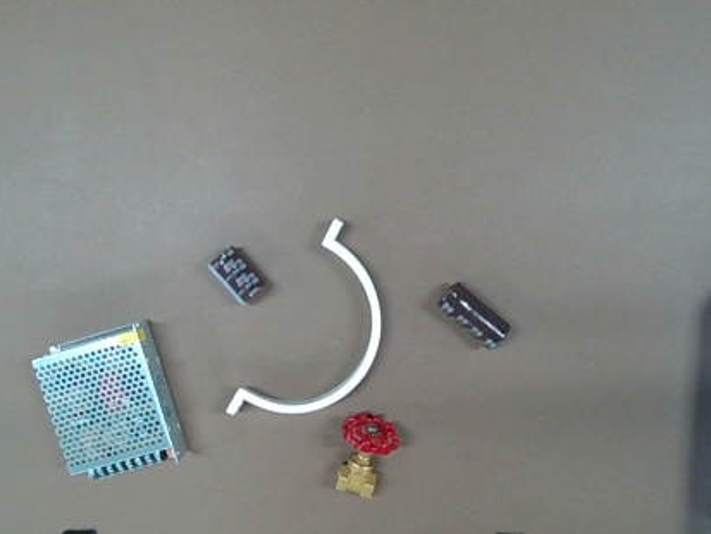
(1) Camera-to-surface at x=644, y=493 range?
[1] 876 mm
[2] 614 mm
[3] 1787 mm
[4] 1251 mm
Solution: 2
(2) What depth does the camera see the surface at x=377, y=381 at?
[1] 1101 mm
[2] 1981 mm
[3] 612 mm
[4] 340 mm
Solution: 3
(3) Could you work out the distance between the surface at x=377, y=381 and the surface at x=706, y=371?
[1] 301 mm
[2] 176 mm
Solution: 1
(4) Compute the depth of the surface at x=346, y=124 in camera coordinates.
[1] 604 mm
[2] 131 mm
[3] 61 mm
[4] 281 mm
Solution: 1
